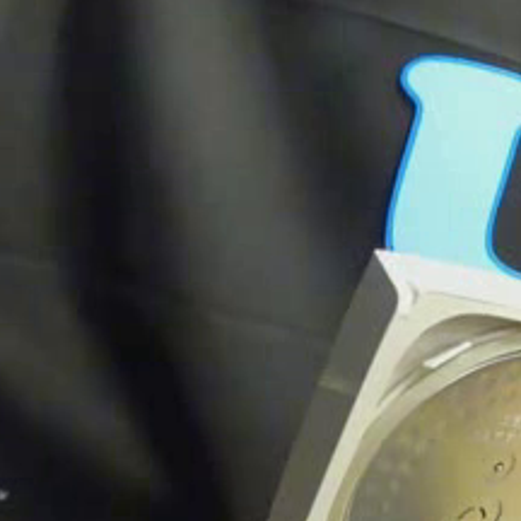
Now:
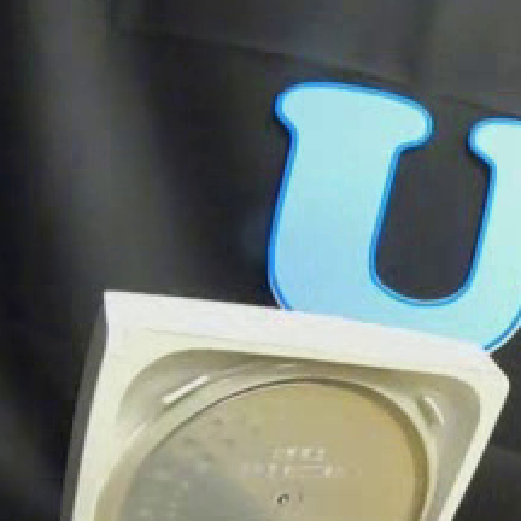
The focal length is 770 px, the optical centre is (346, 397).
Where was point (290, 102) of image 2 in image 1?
[416, 74]
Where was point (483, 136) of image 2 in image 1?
out of view
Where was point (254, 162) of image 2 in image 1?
[376, 131]
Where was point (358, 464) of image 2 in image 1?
out of view
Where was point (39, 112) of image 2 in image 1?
[153, 66]
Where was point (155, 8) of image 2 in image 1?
out of view
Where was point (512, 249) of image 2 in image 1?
out of view
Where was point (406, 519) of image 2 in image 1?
out of view
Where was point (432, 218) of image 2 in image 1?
out of view
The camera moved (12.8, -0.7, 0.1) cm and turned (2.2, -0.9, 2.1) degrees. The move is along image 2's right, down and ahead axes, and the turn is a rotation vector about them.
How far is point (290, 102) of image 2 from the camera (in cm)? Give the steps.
In image 1: (416, 74)
Lens distortion: too large to triangulate
Depth by eye ≈ 74.3 cm
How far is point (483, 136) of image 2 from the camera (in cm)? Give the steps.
In image 1: out of view, so can't triangulate
Depth by eye ≈ 74.8 cm
